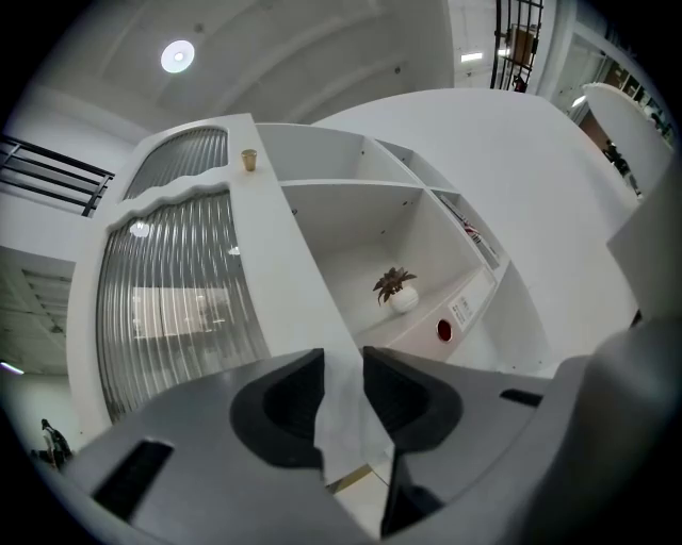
I need to know which of the small potted plant near x=396, y=290 and the binder near x=458, y=315 is farther from the camera.
Answer: the small potted plant
Determine whether the point at x=432, y=279 or the point at x=307, y=352 is closer to the camera.
Answer: the point at x=307, y=352
Tell me how far into the scene the point at x=383, y=377 sits, measured from the camera. Answer in centimetres.
Answer: ~7.7 centimetres
